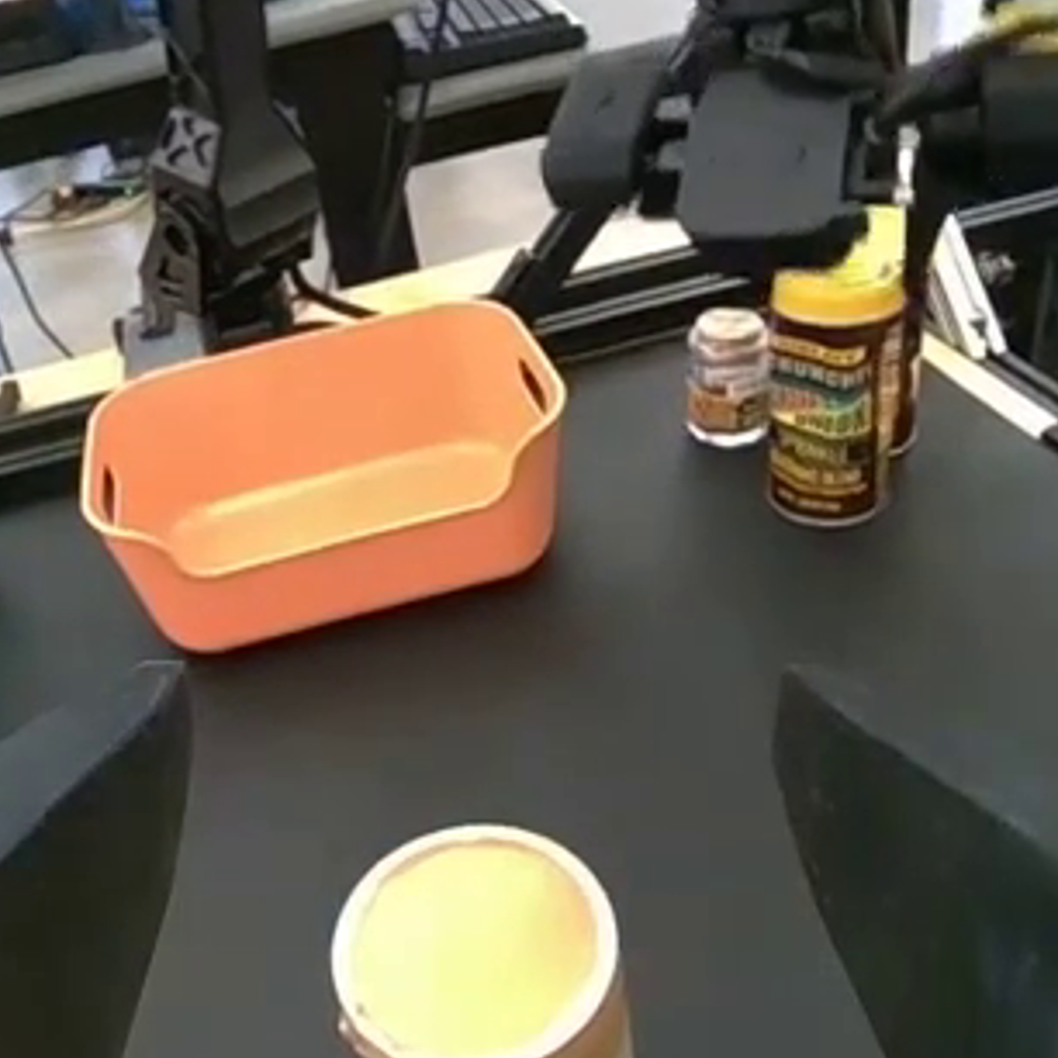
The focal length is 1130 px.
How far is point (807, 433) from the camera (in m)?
0.47
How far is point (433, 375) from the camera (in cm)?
57.8
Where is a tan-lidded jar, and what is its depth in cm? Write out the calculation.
Position in the image: (471, 938)
Edge pixels: (337, 985), (620, 985)
Size in the image = 620 - 337 = 283 px
Real size ≈ 5.7 cm
Depth = focal length · real size / size in the image = 1130 · 5.7 / 283 = 22.8 cm
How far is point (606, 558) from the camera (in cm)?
50.4
